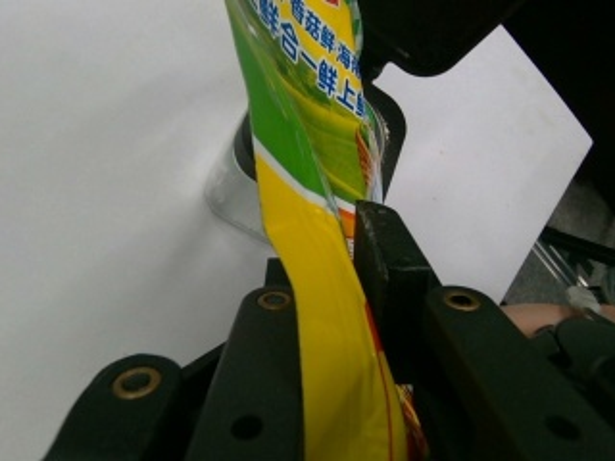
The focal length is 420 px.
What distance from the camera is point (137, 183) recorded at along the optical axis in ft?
0.753

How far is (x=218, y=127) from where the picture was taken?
258mm

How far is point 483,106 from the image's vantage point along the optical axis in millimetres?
368

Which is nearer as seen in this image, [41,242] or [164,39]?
[41,242]

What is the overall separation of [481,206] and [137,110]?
264 mm

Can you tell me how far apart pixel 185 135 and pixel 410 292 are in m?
0.205

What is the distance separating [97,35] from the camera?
0.785 feet

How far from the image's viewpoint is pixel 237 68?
0.274 meters

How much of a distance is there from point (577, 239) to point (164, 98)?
1.451 meters

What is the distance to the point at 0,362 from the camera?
18.5 cm

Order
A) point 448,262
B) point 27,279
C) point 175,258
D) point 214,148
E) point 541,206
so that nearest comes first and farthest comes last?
point 27,279 → point 175,258 → point 214,148 → point 448,262 → point 541,206

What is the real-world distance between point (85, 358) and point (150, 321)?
34mm

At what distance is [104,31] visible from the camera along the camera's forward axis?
242 mm

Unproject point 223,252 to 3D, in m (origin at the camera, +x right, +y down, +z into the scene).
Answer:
(-0.049, 0.013, 0.242)

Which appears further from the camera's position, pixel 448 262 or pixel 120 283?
pixel 448 262

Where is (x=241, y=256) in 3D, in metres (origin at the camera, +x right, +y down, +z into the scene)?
(-0.039, 0.015, 0.245)

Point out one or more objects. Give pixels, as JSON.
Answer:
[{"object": "clear plastic container", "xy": [223, 193]}]

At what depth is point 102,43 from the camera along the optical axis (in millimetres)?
240
